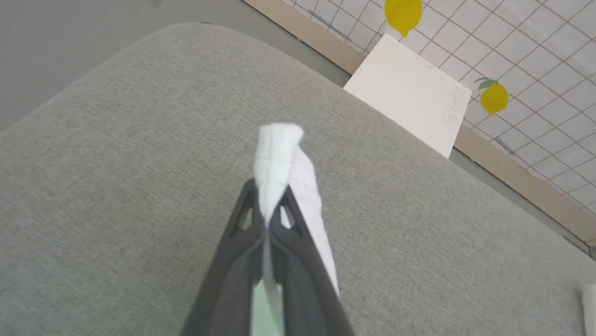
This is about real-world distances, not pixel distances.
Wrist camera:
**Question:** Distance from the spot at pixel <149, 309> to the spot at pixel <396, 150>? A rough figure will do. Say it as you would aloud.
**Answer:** Twenty-one centimetres.

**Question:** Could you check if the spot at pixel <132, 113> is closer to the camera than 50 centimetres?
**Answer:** Yes.

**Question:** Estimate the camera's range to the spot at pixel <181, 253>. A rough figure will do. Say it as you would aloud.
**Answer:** Seventeen centimetres.

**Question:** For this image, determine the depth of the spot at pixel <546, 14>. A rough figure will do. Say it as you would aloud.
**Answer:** Fifty-seven centimetres.

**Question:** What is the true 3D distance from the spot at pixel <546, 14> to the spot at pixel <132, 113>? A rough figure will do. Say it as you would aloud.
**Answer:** Sixty-seven centimetres.

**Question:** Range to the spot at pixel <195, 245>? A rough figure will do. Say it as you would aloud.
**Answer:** Seventeen centimetres.

